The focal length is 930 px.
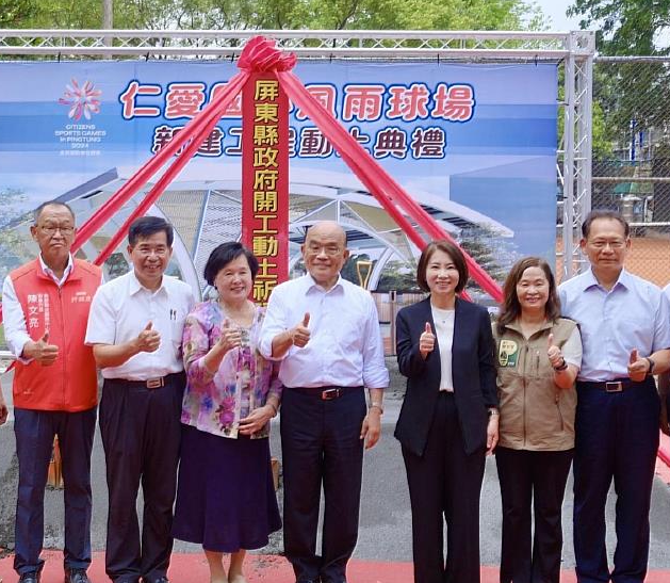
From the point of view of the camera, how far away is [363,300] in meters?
3.67

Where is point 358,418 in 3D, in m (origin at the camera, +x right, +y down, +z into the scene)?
(0.09, 0.49, 3.60)

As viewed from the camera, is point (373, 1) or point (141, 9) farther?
point (141, 9)

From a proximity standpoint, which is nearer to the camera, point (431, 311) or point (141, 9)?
point (431, 311)

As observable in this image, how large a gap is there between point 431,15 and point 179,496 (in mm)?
20762

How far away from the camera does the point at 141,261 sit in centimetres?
352

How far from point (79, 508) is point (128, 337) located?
741 millimetres

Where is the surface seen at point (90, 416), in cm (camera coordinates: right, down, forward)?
(-97, 49, 368)

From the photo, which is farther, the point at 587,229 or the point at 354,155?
the point at 354,155

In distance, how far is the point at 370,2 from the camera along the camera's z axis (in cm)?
2301

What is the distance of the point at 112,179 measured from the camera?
8.03 m

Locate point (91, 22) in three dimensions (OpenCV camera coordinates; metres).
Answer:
(-7.03, -7.73, 26.97)

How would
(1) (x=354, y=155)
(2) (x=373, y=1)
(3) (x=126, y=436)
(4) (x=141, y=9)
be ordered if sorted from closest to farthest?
1. (3) (x=126, y=436)
2. (1) (x=354, y=155)
3. (2) (x=373, y=1)
4. (4) (x=141, y=9)

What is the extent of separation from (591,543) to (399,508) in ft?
4.67

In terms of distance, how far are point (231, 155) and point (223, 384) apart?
472cm

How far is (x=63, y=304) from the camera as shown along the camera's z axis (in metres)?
3.63

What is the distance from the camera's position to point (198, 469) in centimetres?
362

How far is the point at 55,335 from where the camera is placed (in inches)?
141

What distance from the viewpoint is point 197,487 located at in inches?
143

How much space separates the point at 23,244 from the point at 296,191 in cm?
248

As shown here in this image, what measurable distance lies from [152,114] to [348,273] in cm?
218

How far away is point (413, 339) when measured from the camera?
11.5ft

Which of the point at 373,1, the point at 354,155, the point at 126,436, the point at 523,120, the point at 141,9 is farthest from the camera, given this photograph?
the point at 141,9
